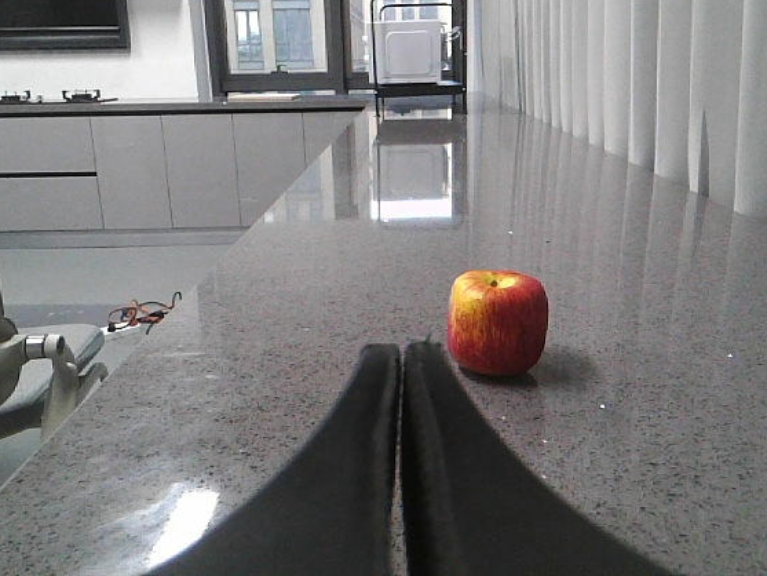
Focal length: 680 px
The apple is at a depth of 44.2 cm.
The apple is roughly 6.6 cm across.
